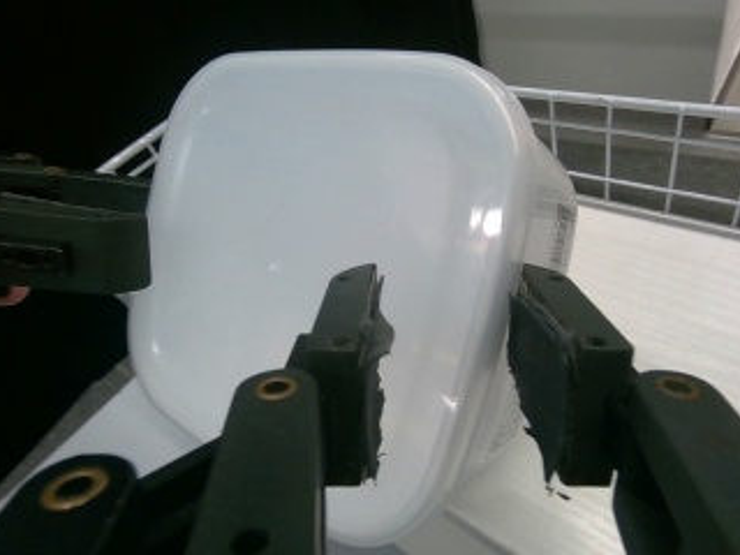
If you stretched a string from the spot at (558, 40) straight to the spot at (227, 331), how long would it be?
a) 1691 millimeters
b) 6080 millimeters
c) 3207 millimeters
a
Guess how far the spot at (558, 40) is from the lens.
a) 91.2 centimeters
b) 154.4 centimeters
b
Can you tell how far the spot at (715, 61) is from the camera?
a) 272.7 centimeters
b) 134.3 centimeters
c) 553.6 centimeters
b
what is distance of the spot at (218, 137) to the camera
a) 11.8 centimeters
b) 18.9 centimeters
b
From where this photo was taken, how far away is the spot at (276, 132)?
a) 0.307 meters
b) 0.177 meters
b
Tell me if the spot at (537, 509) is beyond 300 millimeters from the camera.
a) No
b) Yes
a
